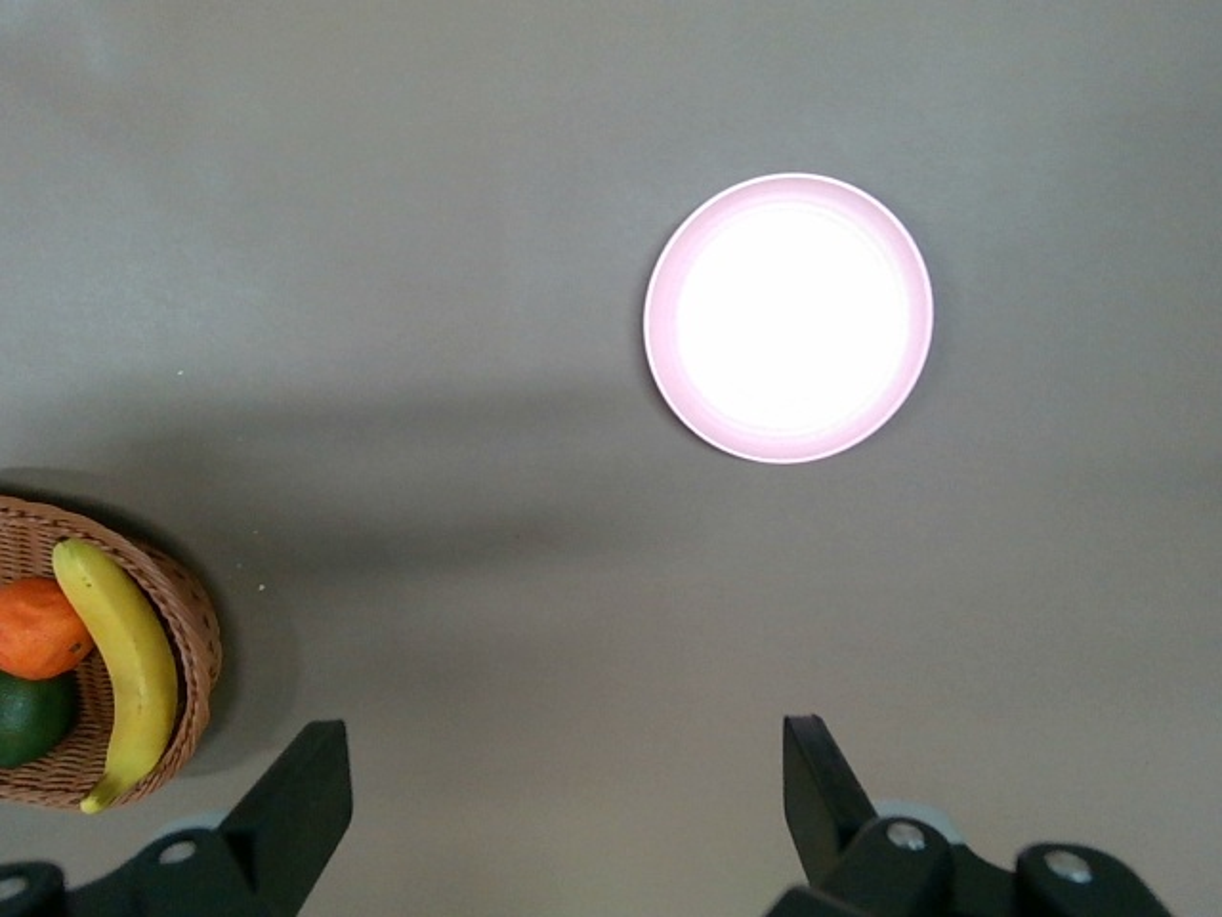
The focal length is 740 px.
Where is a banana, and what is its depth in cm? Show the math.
Pixel: (107, 600)
Endpoints: (107, 556), (134, 783)
Size in the image = sqrt((134 - 107)**2 + (783 - 556)**2) = 229 px
Physical size ~ 16.9 cm
Distance from the camera = focal length * physical size / size in the image = 740 * 16.9 / 229 = 54.6 cm
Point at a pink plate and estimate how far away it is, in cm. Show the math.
Pixel: (791, 297)
Endpoints: (788, 174), (788, 461)
Size in the image = 461 - 174 = 287 px
Physical size ~ 19.7 cm
Distance from the camera = focal length * physical size / size in the image = 740 * 19.7 / 287 = 50.8 cm
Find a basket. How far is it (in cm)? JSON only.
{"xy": [52, 782], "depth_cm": 58.1}
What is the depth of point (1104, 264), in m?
0.512
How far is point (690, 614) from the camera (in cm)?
58.1
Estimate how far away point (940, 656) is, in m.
0.575
